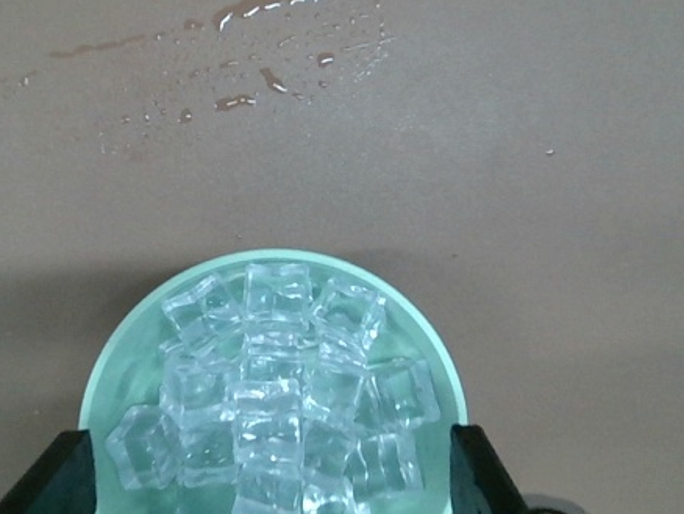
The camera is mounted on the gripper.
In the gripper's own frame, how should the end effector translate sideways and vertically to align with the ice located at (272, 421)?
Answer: left: 0.003 m, down: 0.020 m
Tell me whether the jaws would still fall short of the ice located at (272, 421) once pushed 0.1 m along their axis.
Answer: nope
